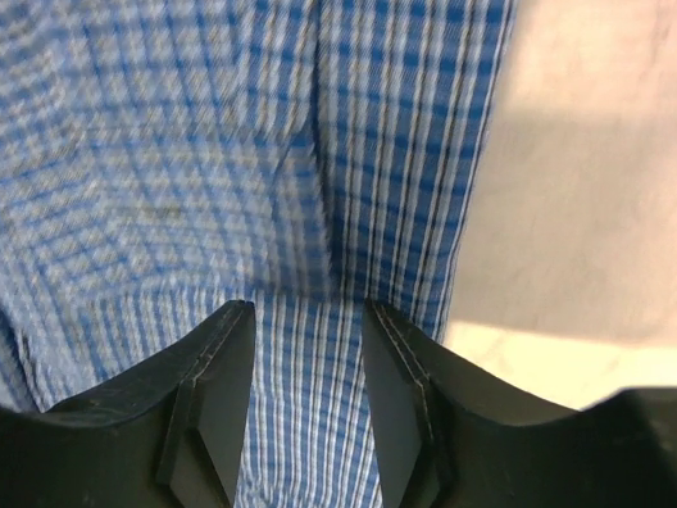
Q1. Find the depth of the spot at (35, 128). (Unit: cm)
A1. 14.1

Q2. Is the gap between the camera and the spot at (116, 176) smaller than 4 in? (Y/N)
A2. N

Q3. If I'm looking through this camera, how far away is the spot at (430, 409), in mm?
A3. 77

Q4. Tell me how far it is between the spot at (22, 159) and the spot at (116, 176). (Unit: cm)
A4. 3.1

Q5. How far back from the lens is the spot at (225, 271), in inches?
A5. 6.2

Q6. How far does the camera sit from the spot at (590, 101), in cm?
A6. 10.7

